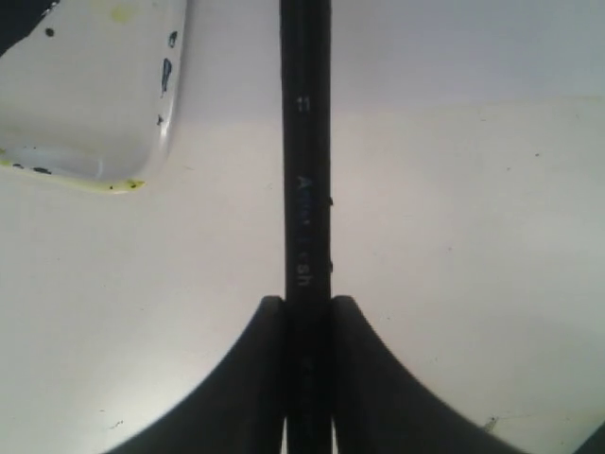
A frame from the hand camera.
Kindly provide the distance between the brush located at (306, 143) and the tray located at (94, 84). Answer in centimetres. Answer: around 13.5 cm
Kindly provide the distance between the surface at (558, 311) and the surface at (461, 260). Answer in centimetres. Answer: around 6.2 cm
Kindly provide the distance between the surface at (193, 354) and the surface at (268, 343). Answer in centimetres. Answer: around 20.6 cm
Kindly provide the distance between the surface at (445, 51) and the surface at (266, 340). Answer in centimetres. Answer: around 14.0 cm
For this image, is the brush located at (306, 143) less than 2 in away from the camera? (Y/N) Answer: N
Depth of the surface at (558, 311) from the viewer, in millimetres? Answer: around 245 mm
